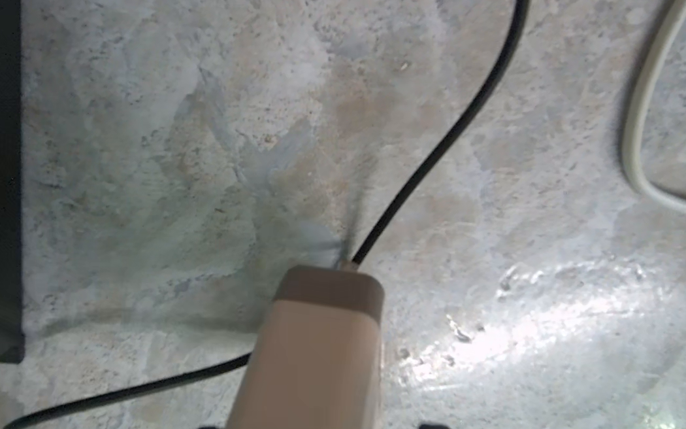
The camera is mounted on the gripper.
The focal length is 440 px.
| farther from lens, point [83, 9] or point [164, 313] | Point [164, 313] |
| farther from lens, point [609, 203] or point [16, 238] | Point [609, 203] |
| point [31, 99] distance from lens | 4in |
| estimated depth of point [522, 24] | 5in |
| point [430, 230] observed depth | 5in |
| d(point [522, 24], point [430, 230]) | 2in |
